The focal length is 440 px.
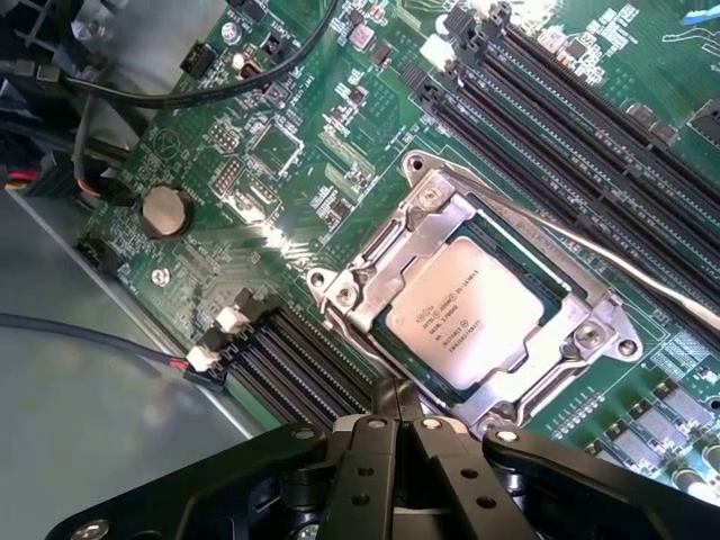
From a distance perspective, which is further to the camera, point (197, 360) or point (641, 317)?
point (197, 360)

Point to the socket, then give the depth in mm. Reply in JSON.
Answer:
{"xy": [478, 305], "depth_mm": 148}

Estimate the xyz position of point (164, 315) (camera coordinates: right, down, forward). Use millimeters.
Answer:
(-83, 17, 189)

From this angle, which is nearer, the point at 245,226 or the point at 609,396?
the point at 609,396

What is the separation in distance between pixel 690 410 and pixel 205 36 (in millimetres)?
228

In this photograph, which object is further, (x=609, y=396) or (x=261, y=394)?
(x=261, y=394)

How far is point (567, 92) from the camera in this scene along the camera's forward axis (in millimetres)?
142

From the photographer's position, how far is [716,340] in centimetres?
13.9

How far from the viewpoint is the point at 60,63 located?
19.6 cm

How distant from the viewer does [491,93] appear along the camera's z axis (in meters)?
0.148

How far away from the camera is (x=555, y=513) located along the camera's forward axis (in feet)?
0.303

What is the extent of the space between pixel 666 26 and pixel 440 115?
0.238 feet

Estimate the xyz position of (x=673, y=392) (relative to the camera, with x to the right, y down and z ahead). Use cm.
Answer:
(9.9, 3.7, 13.8)

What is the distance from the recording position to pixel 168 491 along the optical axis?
8.2 centimetres

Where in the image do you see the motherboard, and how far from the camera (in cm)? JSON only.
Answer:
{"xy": [280, 168], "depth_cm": 17.0}

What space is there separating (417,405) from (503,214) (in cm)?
7.0

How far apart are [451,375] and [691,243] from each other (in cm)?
8.7

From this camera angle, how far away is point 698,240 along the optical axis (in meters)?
0.137

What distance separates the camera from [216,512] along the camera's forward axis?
0.273 feet
